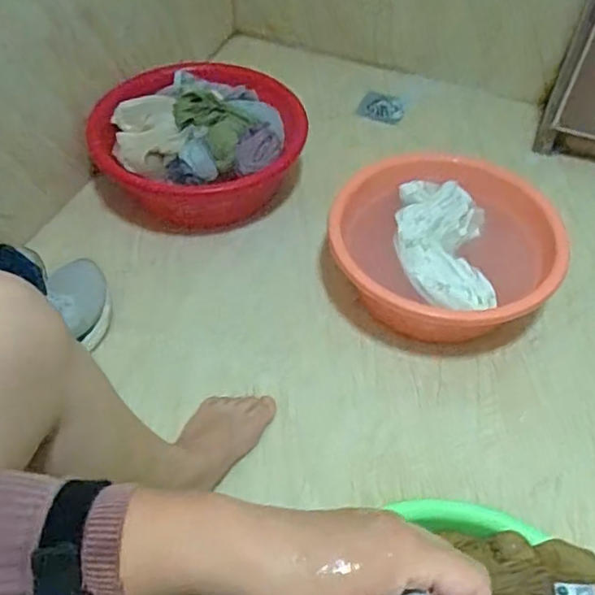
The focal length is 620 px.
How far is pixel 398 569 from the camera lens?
0.982 ft

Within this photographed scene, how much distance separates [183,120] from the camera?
108.8cm

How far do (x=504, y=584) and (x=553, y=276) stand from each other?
0.422m

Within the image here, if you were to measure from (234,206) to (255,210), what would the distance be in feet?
0.194

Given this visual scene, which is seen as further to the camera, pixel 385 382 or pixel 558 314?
pixel 558 314

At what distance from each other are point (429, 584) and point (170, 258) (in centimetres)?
85.2

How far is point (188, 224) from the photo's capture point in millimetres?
1092

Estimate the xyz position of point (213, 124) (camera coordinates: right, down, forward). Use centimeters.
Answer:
(-14.6, -30.0, 107.9)

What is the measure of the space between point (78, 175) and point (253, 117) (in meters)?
0.316

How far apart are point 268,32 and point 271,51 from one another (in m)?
0.074

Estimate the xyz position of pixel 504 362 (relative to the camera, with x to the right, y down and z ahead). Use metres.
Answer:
(0.302, 0.096, 0.907)

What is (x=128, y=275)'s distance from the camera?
3.509 ft

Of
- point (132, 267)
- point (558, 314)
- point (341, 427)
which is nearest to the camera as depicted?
point (341, 427)

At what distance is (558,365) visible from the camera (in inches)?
36.14

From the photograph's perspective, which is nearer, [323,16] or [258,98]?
[258,98]

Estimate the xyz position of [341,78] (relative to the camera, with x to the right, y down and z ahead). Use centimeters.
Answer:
(9.7, -47.9, 135.7)

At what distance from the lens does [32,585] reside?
29.0 centimetres

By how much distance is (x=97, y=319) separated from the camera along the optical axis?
3.064 feet

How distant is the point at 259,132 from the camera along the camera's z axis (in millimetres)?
1066

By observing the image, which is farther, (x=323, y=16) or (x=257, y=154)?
(x=323, y=16)

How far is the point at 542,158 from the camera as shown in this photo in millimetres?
1220

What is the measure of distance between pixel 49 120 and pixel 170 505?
2.613 ft

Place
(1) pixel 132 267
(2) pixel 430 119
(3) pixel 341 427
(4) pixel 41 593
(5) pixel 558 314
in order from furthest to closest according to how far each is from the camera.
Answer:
(2) pixel 430 119
(1) pixel 132 267
(5) pixel 558 314
(3) pixel 341 427
(4) pixel 41 593
